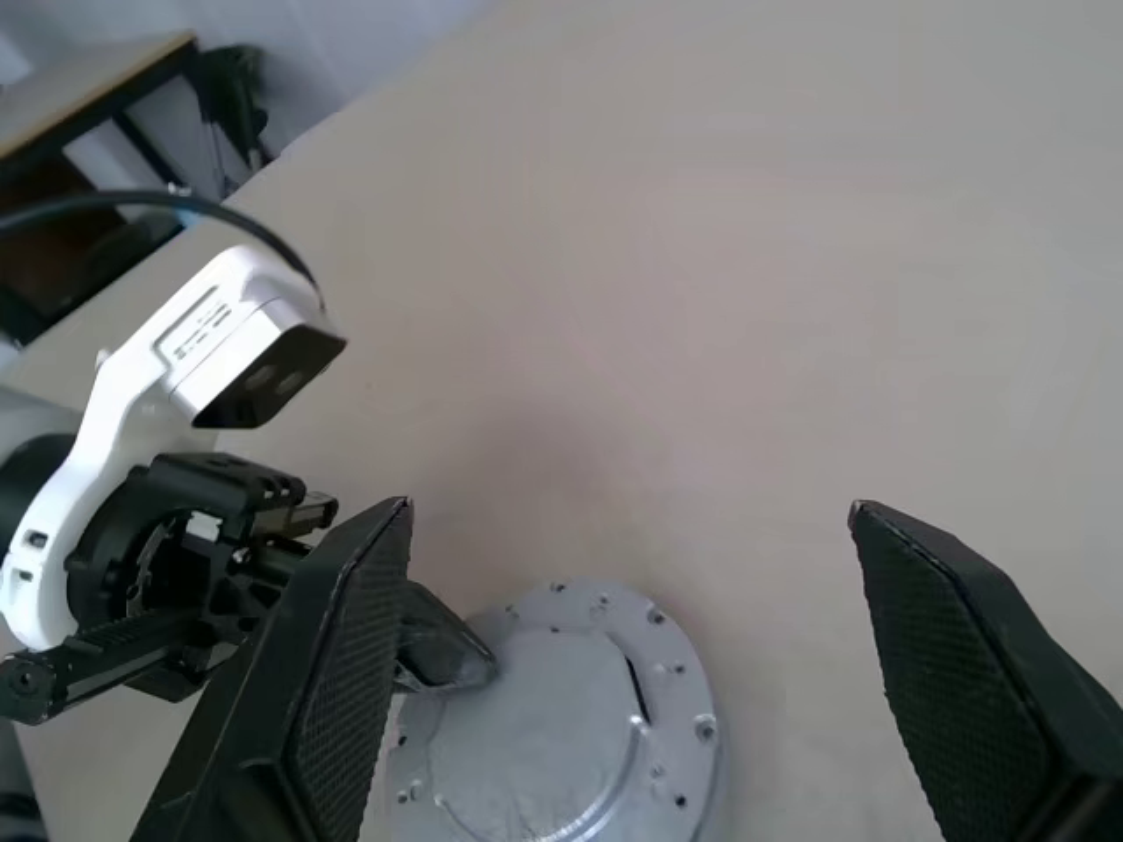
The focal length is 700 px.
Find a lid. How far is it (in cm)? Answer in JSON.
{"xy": [562, 720], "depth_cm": 17.4}
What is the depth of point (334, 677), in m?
0.069
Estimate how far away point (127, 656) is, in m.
0.160
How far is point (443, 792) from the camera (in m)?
0.174
